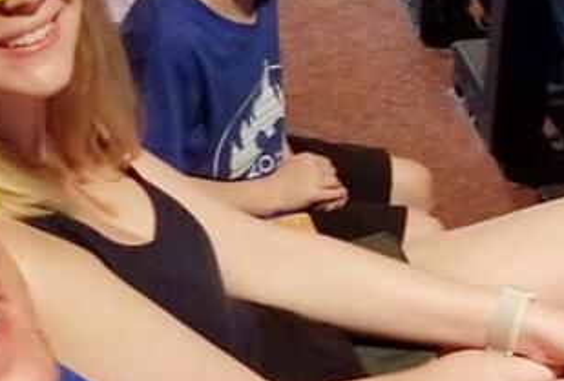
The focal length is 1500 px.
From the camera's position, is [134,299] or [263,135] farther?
[263,135]

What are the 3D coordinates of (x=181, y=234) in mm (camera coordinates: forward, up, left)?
(1399, -41, 93)

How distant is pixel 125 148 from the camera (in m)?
1.41

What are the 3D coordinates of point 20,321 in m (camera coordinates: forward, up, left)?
(0.95, -0.08, 0.16)

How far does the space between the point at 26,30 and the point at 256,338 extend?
405 millimetres

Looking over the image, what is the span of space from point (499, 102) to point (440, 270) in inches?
41.5

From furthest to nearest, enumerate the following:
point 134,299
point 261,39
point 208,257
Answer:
point 261,39, point 208,257, point 134,299

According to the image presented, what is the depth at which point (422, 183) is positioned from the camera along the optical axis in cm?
219

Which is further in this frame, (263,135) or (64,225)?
(263,135)

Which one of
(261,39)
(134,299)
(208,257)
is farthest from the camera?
(261,39)

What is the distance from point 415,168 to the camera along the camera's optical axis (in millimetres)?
2190

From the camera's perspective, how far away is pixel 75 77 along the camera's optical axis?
1369 millimetres

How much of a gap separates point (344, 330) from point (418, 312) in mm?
87

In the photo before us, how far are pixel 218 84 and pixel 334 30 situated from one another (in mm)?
1409

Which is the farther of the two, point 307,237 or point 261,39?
point 261,39

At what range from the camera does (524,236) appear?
63.4 inches

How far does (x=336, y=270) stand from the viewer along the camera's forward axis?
1.56 m

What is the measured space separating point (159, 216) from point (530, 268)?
0.43 m

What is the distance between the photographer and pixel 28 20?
126cm

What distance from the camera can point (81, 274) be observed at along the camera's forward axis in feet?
3.75

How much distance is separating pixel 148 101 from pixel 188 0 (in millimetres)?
134

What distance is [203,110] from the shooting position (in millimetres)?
1870

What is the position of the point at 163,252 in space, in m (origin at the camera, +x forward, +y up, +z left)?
(1.35, -0.06, 0.11)
